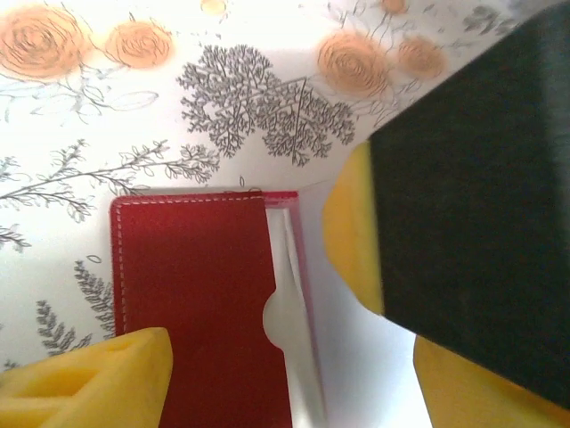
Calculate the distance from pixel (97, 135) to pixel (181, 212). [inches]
around 2.1 in

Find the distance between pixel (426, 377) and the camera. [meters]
around 0.088 m

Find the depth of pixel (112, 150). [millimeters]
around 145 mm

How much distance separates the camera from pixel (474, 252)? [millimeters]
around 55 mm

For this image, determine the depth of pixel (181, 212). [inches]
around 5.3 in

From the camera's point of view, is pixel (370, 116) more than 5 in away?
yes

